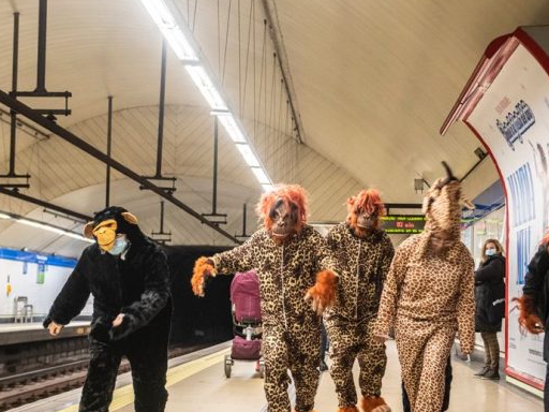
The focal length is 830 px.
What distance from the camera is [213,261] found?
529 cm

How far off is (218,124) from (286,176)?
260cm

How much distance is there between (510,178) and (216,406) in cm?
439

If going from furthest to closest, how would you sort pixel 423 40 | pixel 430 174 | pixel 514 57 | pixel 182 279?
1. pixel 182 279
2. pixel 430 174
3. pixel 423 40
4. pixel 514 57

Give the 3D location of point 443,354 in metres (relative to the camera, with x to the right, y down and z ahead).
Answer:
(1.05, 0.92, 5.10)

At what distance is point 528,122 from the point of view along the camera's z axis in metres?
7.94

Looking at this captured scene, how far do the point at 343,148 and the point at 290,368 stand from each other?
639 inches

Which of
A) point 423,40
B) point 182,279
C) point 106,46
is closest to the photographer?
point 423,40

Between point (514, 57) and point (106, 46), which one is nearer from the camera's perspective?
point (514, 57)

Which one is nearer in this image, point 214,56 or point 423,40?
point 423,40

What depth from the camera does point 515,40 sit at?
22.3ft

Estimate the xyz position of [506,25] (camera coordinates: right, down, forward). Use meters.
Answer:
(2.26, -1.76, 7.95)

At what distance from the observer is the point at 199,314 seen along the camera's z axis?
31.9 metres

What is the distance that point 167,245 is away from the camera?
105 ft

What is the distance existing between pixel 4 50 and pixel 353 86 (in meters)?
8.44

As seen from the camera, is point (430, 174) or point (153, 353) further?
point (430, 174)

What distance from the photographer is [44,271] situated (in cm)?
3888

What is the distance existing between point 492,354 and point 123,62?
1355 cm

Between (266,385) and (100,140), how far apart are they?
21.6 metres

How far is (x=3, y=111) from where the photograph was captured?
2285 centimetres

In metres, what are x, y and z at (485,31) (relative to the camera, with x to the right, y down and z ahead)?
(2.18, -1.81, 8.48)

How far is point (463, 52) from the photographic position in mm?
9361

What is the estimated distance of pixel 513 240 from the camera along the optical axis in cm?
930
